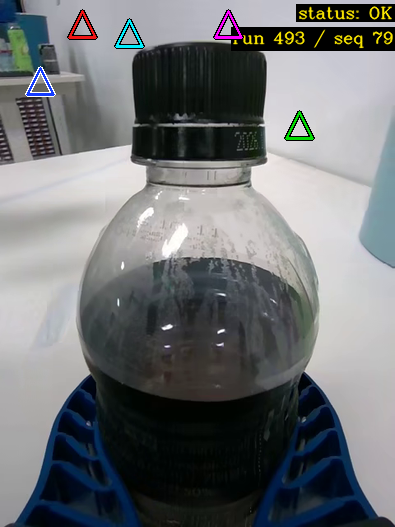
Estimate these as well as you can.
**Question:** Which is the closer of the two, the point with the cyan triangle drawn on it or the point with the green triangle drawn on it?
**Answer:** point with the green triangle drawn on it

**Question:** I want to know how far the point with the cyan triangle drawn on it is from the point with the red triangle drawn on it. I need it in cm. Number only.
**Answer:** 54.9

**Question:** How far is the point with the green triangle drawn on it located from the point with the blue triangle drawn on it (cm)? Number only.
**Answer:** 98.0

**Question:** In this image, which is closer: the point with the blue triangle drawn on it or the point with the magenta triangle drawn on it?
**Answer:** point with the magenta triangle drawn on it

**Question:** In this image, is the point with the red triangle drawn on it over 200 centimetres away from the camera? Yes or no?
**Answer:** no

